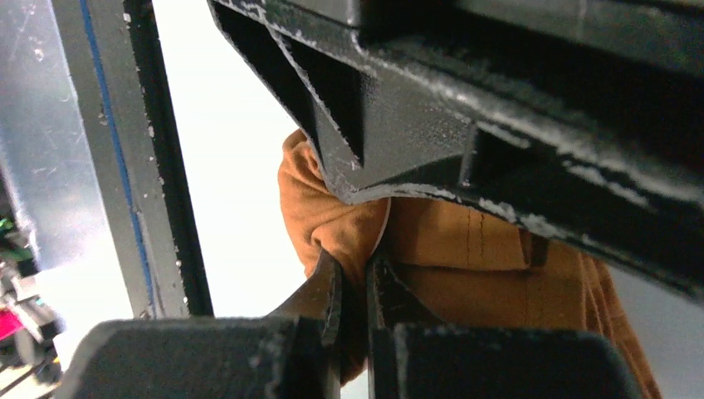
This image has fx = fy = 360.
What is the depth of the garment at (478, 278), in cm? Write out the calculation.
Physical size ~ 12.7 cm
Opposite edges: (280, 193), (641, 348)
Size in the image = sqrt((641 - 280)**2 + (348 - 193)**2) = 393 px
Depth = focal length * physical size / size in the image = 360 * 12.7 / 393 = 11.6 cm
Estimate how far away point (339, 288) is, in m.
0.093
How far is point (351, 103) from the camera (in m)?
0.081
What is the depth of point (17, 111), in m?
0.432
